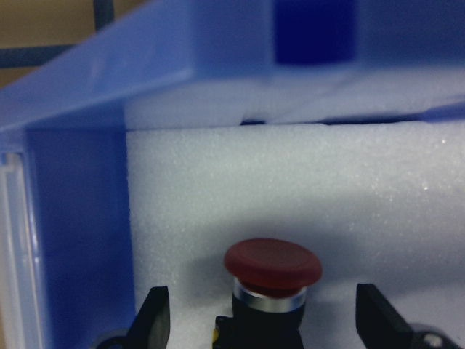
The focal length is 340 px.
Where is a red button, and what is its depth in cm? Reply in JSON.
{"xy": [272, 267], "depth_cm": 12.8}
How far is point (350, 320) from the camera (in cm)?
12.9
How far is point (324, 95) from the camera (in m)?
0.065
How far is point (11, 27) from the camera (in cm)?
17.2
